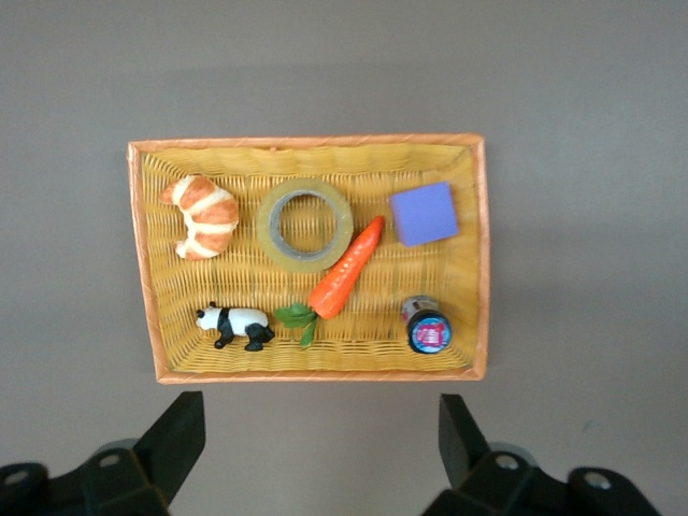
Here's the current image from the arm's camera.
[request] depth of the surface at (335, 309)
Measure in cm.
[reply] 50.8 cm.
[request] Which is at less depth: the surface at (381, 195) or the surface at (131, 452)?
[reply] The surface at (131, 452).
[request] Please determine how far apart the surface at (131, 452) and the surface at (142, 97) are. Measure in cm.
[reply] 50.9 cm.
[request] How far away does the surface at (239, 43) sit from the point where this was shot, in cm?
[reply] 49.8 cm.
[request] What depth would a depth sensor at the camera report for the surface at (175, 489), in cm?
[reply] 12.6 cm.
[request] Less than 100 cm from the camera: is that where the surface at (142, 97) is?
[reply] Yes.
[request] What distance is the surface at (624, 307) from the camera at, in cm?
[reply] 54.4 cm.
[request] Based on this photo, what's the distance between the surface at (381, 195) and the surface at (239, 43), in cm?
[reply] 25.0 cm.
